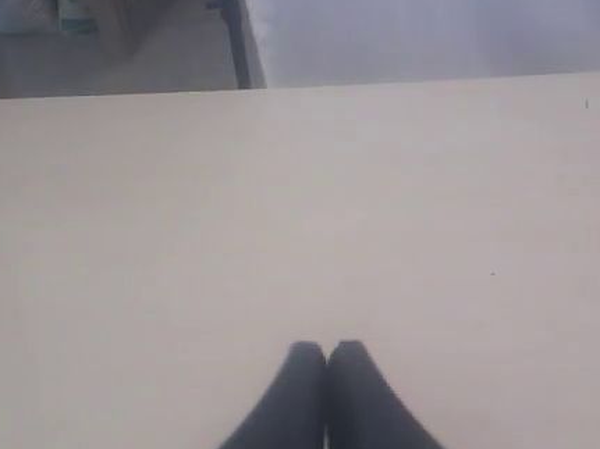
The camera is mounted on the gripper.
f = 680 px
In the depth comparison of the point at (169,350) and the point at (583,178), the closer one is the point at (169,350).
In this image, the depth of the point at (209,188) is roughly 514 millimetres.
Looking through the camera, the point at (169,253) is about 450 millimetres away.
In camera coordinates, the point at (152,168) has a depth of 546 millimetres.
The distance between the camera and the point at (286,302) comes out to 398 millimetres.
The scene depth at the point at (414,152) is 532 millimetres.
